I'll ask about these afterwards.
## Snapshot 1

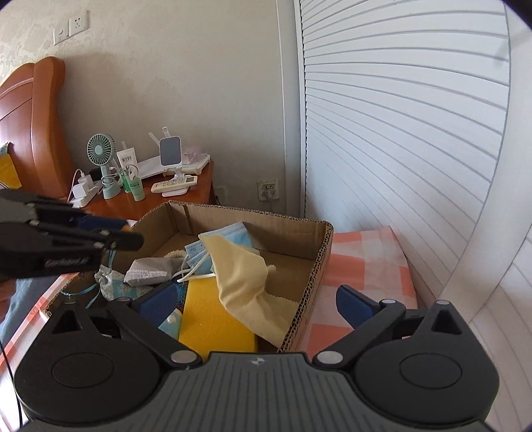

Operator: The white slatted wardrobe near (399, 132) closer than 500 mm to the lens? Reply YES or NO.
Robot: YES
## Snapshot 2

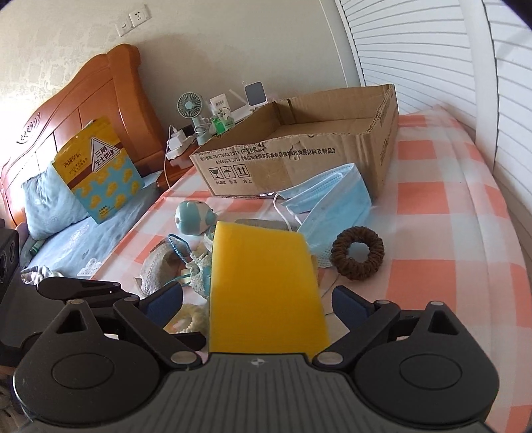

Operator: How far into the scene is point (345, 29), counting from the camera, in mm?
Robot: 688 mm
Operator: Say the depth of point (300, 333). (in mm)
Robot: 112 mm
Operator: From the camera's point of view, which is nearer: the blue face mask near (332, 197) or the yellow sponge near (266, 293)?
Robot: the yellow sponge
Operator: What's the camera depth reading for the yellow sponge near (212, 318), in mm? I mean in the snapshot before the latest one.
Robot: 217 mm
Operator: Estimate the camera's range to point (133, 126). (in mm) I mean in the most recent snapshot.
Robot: 846 mm
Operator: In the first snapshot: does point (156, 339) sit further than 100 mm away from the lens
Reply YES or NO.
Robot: NO
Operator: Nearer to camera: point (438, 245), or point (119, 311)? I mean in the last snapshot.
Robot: point (119, 311)
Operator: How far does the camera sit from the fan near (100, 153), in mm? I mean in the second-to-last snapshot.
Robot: 639 mm
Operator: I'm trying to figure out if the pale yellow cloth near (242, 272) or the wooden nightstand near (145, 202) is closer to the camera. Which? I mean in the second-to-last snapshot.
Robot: the pale yellow cloth
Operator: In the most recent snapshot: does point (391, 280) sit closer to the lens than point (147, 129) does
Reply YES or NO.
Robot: YES
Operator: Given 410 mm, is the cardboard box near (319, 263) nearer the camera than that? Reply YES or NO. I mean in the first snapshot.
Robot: YES
